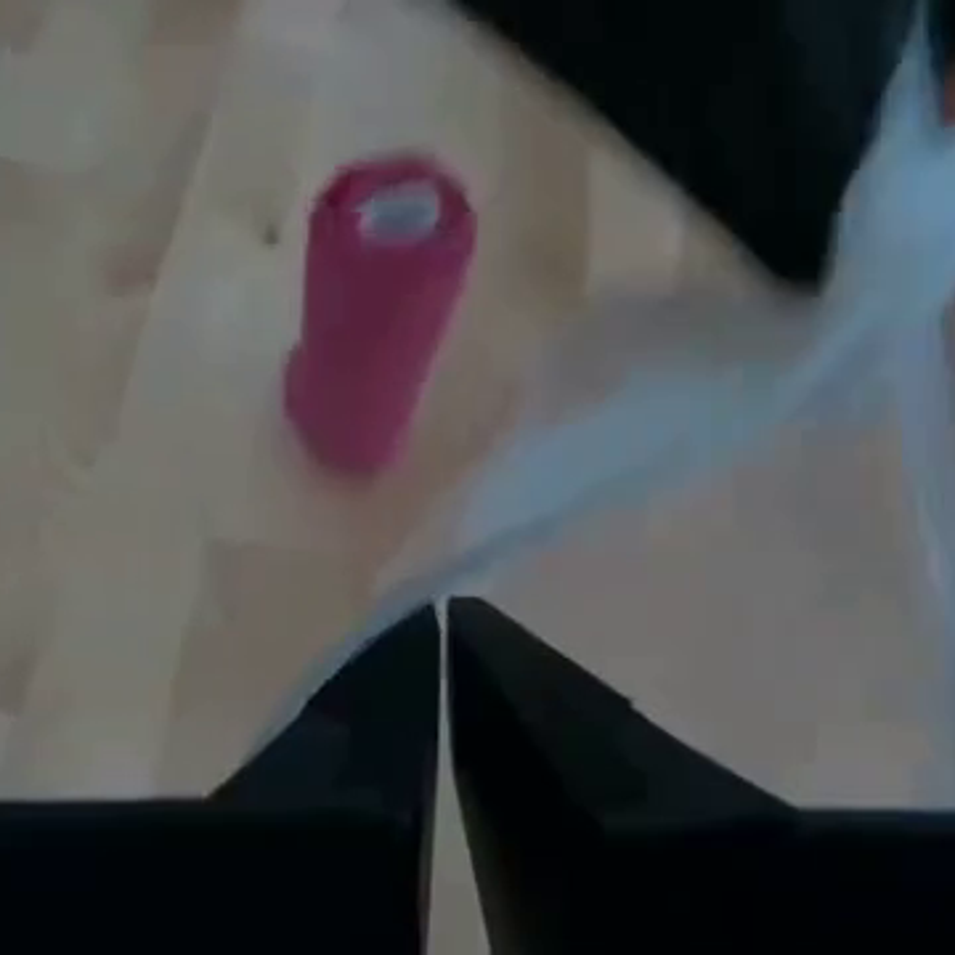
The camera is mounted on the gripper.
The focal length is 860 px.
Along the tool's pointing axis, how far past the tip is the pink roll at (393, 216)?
0.139 m
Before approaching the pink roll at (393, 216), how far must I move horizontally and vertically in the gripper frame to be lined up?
left 0.002 m, up 0.041 m
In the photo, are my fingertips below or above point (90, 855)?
above
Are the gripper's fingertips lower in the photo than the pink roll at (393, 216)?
yes
